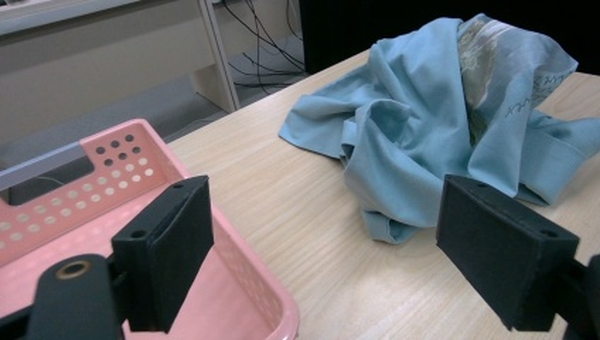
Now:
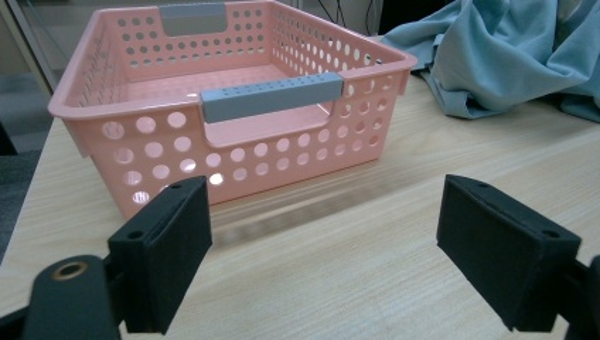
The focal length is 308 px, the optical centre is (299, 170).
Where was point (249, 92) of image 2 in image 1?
out of view
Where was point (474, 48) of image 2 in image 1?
[383, 176]
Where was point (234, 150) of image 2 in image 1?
out of view
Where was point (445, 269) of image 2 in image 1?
out of view
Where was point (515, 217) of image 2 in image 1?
on the gripper
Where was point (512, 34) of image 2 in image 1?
[425, 117]
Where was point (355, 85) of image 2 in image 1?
out of view
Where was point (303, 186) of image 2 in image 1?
out of view
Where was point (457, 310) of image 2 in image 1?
out of view
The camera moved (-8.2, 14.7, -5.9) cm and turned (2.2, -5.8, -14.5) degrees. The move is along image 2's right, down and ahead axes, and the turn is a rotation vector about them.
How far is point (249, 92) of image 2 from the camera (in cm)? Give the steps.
Same point in image 1: out of view, so can't triangulate
Depth ≈ 15.6 cm
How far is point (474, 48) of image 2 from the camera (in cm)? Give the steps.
Same point in image 1: (383, 176)
Lens distortion: small
Corrected for the turn = (383, 176) rotated by (-2.2, 5.8, 14.5) degrees = (412, 214)
Disparity in y = 214 - 48 = 166 px
Pixels from centre = 214 - 170 = 44 px
Depth = (focal length · move down - pixels from centre · move ahead) / disparity = (308 · 14.7 - 44 · (-5.9)) / 166 = (4527.6 - (-259.6)) / 166 = 4787.2 / 166 = 28.8 cm
